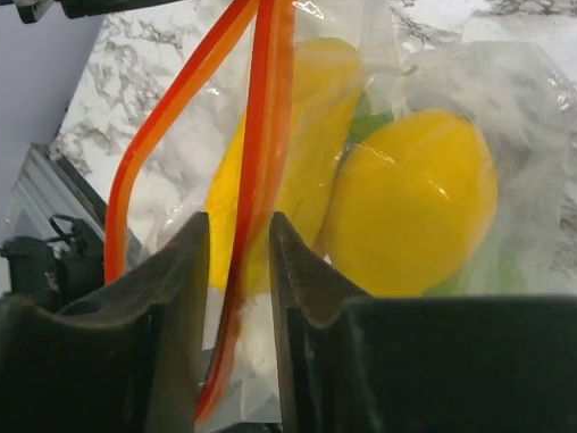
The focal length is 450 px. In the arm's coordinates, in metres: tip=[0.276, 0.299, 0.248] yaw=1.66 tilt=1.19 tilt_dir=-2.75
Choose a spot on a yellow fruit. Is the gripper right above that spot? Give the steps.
Yellow fruit: at (410, 214)
Spot straight below the gripper: (249, 222)
Offset right in the image ≈ 0.028 m
Offset up in the image ≈ 0.007 m
Image right, in the arm's axes = (cos(yaw), sin(yaw)) = (cos(1.66), sin(1.66)) = (-0.089, 0.996)
Image up, in the arm's axes = (-sin(yaw), cos(yaw)) = (-0.996, -0.089)
Move = offset right × image right + offset up × image up = 0.028 × (-0.089, 0.996) + 0.007 × (-0.996, -0.089) = (-0.009, 0.027) m
Goal = tip + move = (0.276, 0.299) + (-0.009, 0.027) = (0.267, 0.326) m
Distance to move = √((-0.009)² + 0.027²) = 0.028 m
Lined up (within 0.02 m)? 0.028 ≥ 0.02, so no
